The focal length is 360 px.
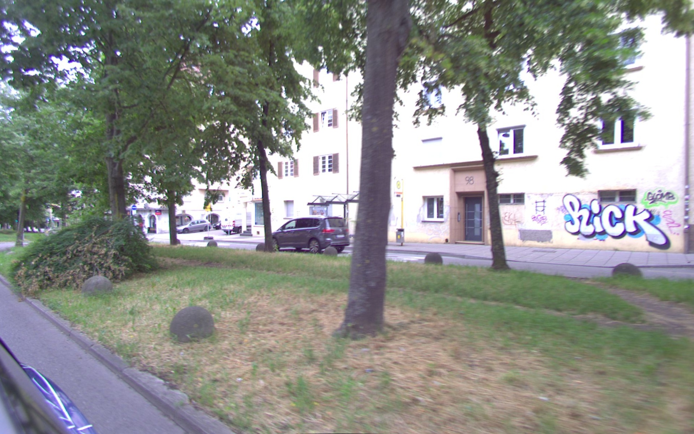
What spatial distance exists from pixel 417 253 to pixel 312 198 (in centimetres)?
1239

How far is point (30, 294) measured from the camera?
7.13 m

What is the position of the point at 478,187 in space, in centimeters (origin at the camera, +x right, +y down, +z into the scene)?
(684, -137, 1802)

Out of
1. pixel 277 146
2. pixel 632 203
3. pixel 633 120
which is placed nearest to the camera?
pixel 633 120

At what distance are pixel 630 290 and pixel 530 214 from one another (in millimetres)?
11406

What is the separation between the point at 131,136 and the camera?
9.09 meters

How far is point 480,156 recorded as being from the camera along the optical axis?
58.4 ft

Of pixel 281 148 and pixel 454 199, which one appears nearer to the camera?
pixel 281 148

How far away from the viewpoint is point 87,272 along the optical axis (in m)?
7.87

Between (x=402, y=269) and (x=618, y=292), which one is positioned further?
(x=402, y=269)

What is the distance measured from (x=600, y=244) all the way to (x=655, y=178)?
3.01 m

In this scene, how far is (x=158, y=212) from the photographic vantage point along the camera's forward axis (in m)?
43.7

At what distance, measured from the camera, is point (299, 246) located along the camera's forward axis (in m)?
16.2

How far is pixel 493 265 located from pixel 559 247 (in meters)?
10.3

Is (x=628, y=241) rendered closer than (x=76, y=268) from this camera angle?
No

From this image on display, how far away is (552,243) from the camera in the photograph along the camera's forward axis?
15.8 metres

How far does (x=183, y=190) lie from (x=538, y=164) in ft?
51.2

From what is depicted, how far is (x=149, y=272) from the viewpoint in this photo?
8788 millimetres

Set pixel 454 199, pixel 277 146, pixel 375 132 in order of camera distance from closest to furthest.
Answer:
pixel 375 132 < pixel 277 146 < pixel 454 199

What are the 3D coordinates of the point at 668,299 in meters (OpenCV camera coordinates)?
(4.60, 1.14, 5.07)

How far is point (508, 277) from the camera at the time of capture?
6.21m

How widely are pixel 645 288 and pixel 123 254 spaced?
1032 centimetres

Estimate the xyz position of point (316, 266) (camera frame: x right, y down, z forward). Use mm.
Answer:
(-598, 1155, 8449)
